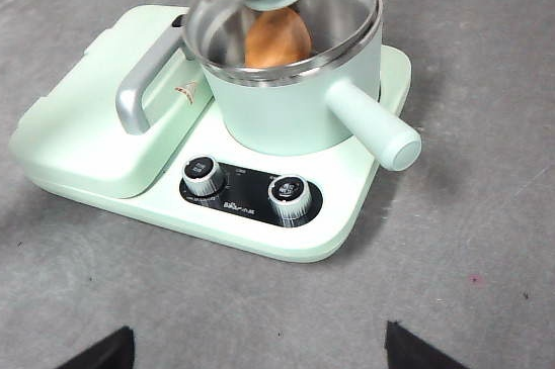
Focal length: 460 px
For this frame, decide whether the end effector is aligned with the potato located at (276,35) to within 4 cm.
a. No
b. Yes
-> a
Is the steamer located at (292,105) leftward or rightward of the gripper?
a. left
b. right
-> b
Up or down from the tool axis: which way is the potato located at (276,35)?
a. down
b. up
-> b
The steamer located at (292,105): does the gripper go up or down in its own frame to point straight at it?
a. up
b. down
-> a
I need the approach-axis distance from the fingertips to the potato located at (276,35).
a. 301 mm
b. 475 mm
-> a
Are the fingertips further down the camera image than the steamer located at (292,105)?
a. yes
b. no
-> a
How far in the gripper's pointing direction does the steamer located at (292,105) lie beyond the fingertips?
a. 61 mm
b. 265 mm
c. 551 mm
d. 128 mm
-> b
